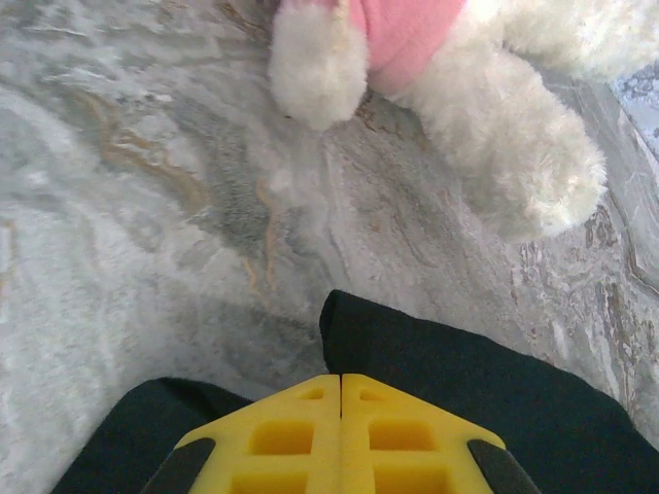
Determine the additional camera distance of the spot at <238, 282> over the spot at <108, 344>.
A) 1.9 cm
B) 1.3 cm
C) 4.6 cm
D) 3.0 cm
D) 3.0 cm
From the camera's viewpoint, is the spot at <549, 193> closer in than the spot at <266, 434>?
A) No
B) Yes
A) No
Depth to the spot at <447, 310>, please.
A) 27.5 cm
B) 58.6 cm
A) 27.5 cm
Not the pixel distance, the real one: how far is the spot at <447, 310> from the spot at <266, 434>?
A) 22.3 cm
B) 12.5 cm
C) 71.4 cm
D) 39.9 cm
A) 22.3 cm
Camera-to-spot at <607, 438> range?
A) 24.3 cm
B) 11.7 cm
A) 24.3 cm
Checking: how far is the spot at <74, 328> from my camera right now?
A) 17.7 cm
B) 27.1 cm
A) 17.7 cm
